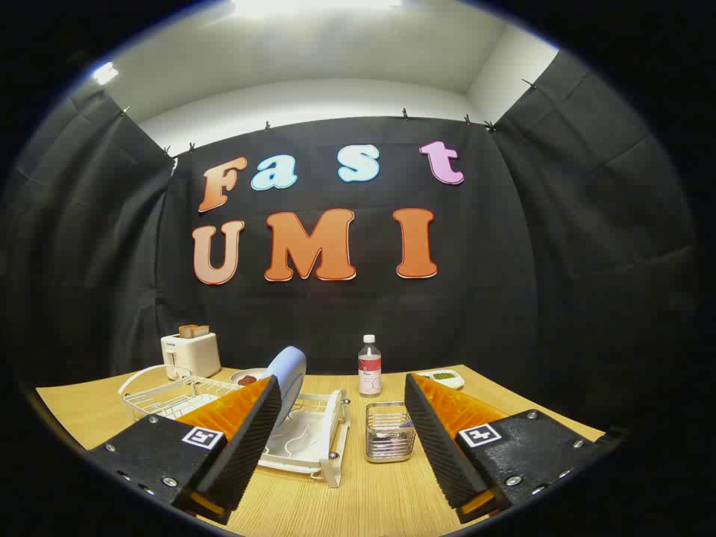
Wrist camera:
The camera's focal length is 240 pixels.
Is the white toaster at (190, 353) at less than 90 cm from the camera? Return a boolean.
True

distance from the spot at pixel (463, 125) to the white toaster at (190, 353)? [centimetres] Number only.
173.0

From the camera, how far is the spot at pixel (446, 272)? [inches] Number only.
35.1

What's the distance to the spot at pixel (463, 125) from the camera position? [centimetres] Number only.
108.4

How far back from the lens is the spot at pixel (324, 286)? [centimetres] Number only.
88.9

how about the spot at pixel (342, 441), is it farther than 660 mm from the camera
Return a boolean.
False

